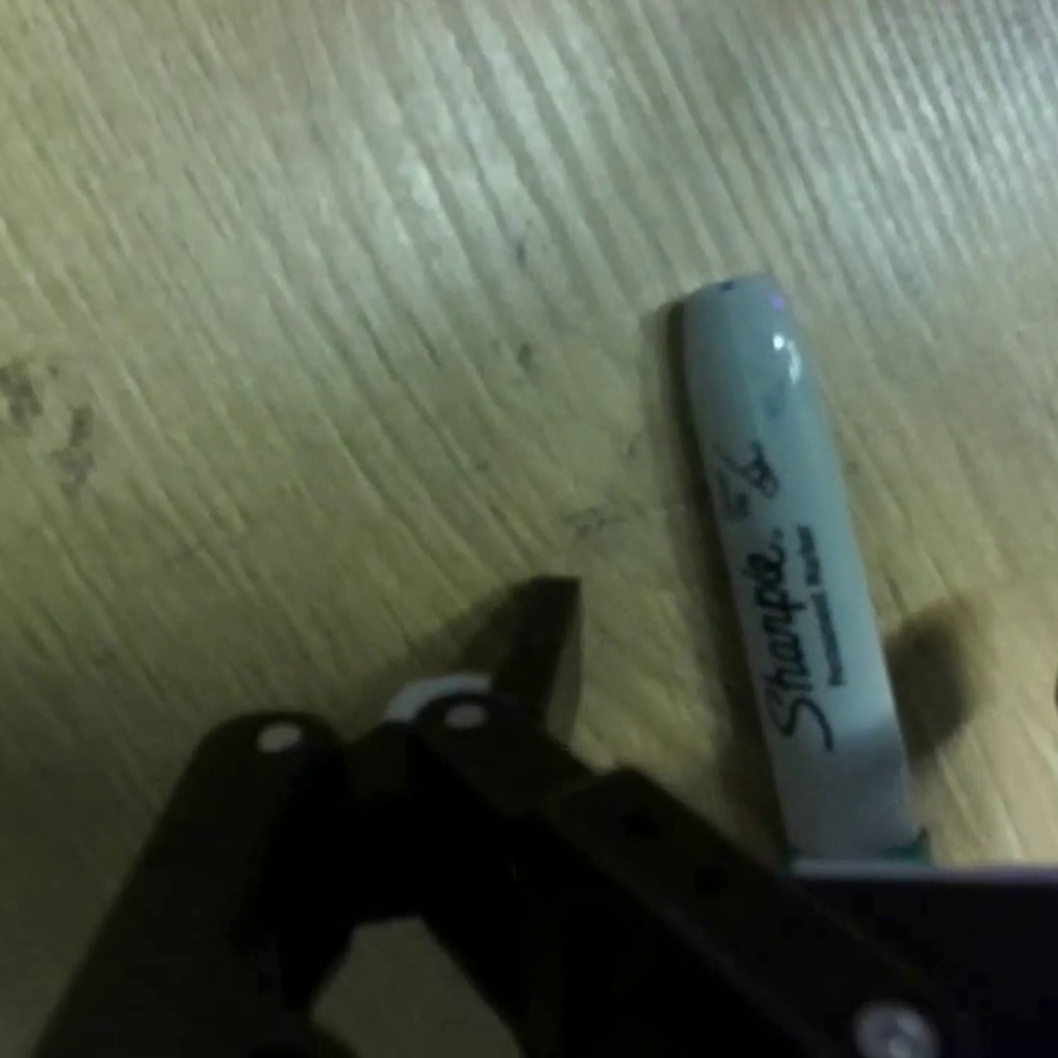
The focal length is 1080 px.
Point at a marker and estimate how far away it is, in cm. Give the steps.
Location: (758, 413)
Edge pixels: (733, 587), (860, 559)
Size in pixels = √((860 − 733)² + (587 − 559)²) = 130 px
Real size ≈ 2.0 cm
Distance = focal length × real size ÷ size in pixels = 1080 × 2.0 ÷ 130 = 16.6 cm
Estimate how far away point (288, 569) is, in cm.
16.0
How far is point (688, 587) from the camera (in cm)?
17.5
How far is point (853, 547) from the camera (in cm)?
16.6
